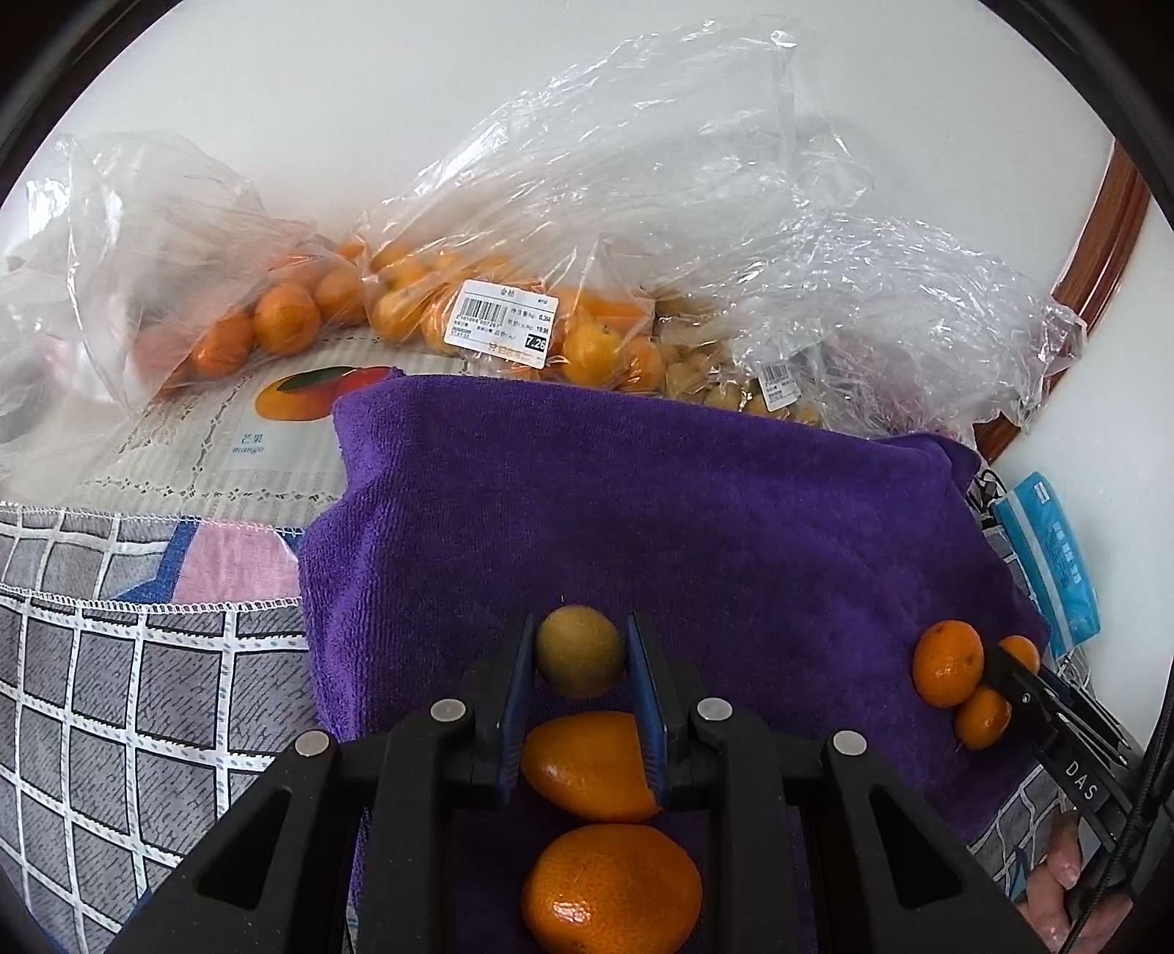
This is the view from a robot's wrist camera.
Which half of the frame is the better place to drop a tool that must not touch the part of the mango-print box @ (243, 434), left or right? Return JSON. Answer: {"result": "right"}
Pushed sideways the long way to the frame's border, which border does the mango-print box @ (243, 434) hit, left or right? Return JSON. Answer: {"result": "right"}
